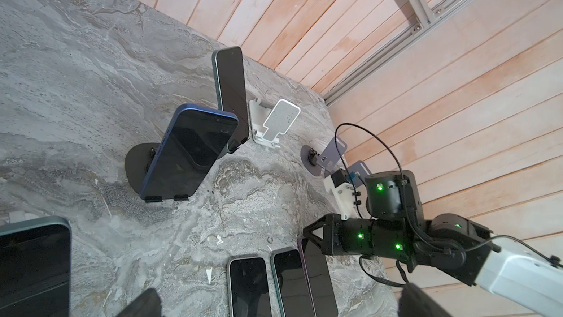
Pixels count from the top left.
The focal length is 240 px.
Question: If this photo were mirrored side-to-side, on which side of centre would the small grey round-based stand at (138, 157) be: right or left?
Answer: Right.

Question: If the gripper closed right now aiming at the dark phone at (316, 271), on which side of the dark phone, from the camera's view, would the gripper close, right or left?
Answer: Left.

